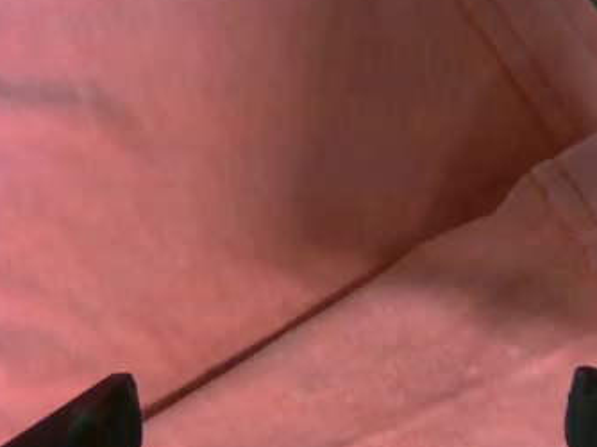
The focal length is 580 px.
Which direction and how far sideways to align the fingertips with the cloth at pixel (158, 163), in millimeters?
left: 56

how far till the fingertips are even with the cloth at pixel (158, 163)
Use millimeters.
87

